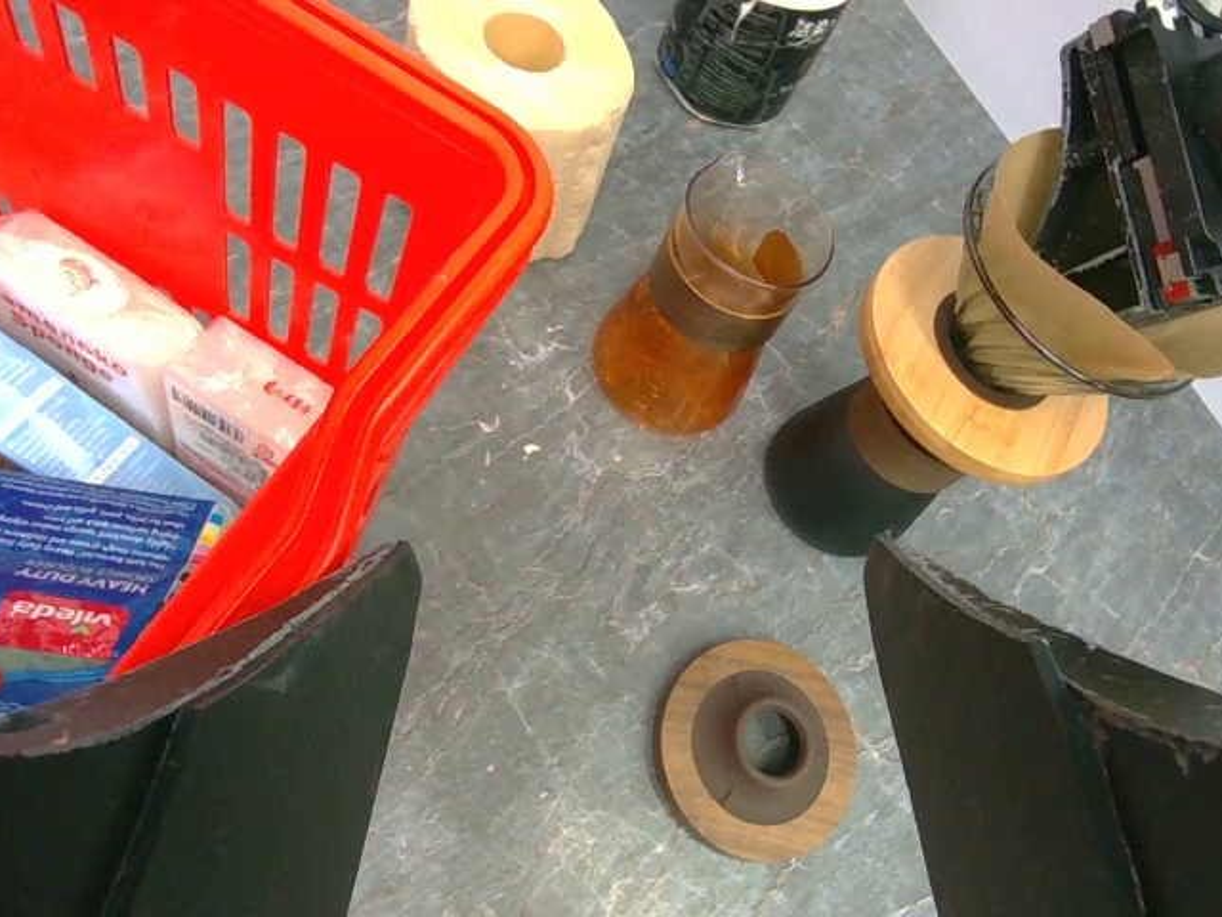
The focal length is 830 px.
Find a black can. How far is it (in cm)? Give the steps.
Location: (737, 52)
Opposite edges: (659, 63), (810, 63)
Size in pixels = 810 − 659 = 151 px
True size ≈ 10.2 cm
Distance = focal length × true size / size in pixels = 830 × 10.2 / 151 = 56.1 cm
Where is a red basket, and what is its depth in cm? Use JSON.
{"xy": [75, 109], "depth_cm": 23.4}
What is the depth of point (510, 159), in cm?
18.3
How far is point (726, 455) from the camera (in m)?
0.461
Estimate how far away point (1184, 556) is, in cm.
54.4
